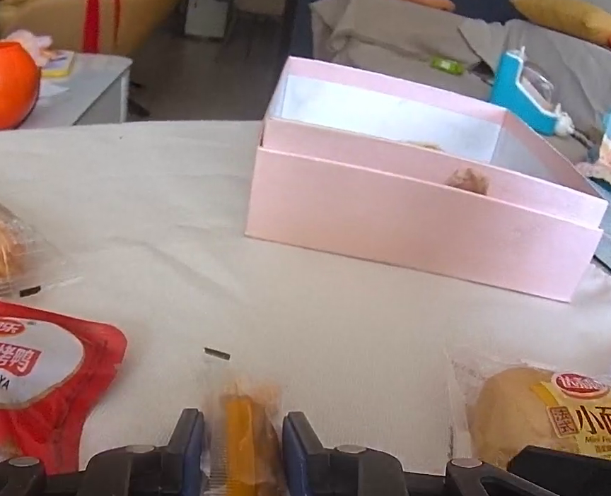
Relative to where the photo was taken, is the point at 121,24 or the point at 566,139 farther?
the point at 121,24

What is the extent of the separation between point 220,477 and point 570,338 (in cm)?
21.4

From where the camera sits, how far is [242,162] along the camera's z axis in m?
0.369

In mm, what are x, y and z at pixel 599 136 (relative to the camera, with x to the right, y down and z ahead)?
(796, -313, 1250)

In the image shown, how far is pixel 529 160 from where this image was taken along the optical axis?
1.234ft

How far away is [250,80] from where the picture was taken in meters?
2.923

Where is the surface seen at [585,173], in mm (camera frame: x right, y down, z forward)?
(509, -143, 857)

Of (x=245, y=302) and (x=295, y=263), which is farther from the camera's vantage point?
(x=295, y=263)

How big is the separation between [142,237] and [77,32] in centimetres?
178.1

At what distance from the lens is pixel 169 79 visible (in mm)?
2709

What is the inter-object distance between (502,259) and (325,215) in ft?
0.333

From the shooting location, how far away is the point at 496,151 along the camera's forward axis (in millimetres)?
439

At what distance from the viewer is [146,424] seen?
0.524 feet

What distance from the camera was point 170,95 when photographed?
2419 millimetres

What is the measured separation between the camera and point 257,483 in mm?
125

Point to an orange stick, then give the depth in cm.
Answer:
(239, 435), 13.4 cm

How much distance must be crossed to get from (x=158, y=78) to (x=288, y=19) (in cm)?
93.1

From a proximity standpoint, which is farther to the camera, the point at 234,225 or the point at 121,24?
the point at 121,24
